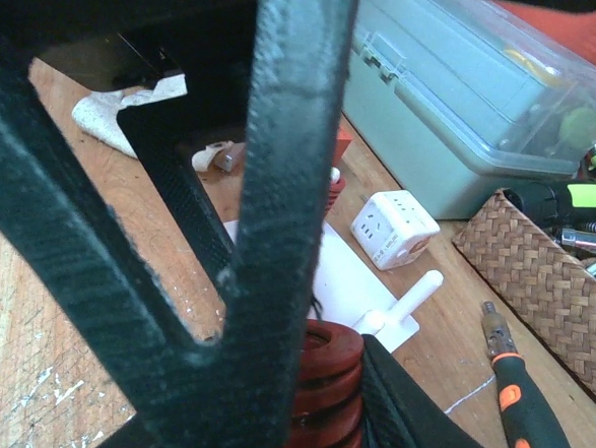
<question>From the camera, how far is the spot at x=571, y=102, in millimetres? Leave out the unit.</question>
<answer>410</answer>
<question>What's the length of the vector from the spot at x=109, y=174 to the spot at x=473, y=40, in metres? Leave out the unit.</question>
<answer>0.406</answer>
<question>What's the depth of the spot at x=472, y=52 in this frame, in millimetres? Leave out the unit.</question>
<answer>437</answer>
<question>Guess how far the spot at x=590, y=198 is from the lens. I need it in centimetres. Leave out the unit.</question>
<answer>42.6</answer>
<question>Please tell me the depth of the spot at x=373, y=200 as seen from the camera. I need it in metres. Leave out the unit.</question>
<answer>0.383</answer>
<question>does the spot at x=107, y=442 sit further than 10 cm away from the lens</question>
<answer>No</answer>
